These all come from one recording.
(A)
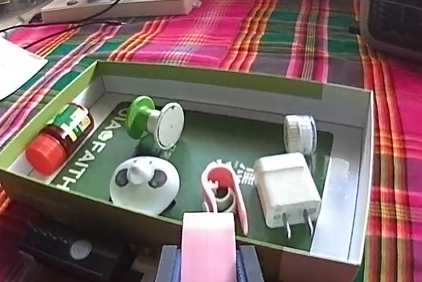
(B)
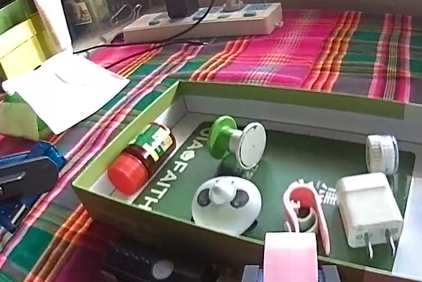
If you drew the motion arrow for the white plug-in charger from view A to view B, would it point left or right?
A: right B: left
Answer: A
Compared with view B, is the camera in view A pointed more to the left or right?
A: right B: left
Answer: A
